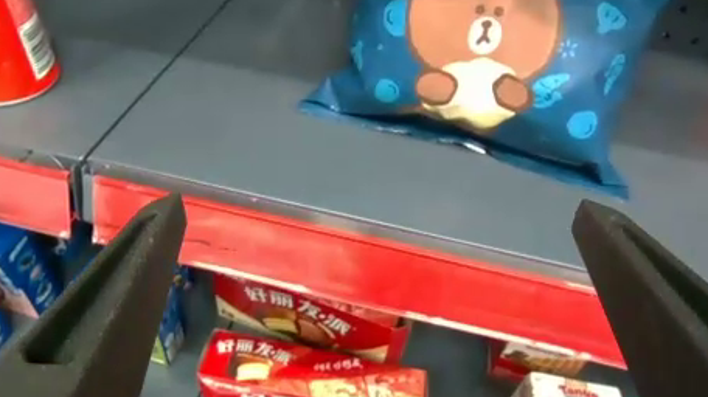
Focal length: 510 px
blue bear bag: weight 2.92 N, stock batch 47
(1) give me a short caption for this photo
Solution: gripper facing store shelves of packaged snacks
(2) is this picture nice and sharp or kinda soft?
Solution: it's kinda soft and a bit blurry, though you can still make out the main things.
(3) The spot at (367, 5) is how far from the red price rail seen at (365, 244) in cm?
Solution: 12 centimeters
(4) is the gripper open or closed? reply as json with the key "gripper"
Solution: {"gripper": "open"}
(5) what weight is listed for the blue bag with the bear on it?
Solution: 2.92 N
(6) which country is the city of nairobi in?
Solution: kenya
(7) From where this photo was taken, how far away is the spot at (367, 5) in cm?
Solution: 27 centimeters
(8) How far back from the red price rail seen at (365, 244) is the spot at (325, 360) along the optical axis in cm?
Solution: 24 centimeters
